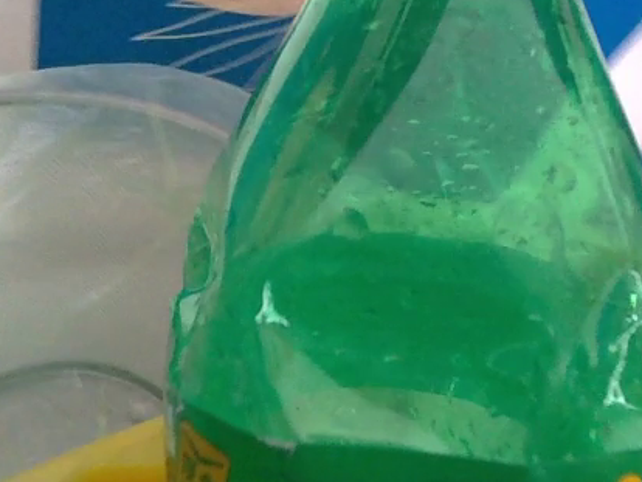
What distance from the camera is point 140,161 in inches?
13.02

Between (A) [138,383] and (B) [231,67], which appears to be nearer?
(B) [231,67]

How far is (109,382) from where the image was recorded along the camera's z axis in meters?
0.505

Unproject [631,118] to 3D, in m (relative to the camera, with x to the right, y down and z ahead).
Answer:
(0.289, -0.113, 0.535)

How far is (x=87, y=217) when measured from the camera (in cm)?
35.9

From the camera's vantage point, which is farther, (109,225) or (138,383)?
(138,383)

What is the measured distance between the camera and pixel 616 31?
1.458ft

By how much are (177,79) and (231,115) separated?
32mm

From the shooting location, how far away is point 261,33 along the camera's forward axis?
41.2 centimetres

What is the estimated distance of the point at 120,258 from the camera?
0.389 metres

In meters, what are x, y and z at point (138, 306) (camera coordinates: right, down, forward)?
(-0.121, 0.043, 0.424)

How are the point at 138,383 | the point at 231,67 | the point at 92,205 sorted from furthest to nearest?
1. the point at 138,383
2. the point at 231,67
3. the point at 92,205

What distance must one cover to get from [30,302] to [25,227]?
70 millimetres

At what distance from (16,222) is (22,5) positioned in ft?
0.451

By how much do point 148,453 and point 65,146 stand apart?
0.268 metres

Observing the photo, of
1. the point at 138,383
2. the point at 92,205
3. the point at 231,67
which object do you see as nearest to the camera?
the point at 92,205

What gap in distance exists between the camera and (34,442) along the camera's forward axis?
0.469 m

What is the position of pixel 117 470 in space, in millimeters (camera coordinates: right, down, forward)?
(-24, 27, 76)

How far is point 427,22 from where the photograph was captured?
0.070m

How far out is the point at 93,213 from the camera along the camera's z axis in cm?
35.7

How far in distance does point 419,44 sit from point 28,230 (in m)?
0.328

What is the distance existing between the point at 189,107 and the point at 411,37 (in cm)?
25.5
